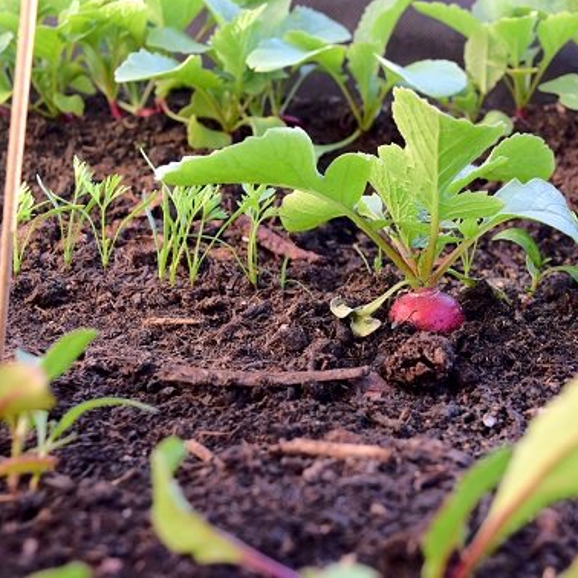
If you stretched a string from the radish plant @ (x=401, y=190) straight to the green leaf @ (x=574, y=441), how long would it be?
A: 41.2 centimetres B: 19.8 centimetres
B
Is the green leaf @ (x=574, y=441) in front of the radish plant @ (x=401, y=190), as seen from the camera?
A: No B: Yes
B
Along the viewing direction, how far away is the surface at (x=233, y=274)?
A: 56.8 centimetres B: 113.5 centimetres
A
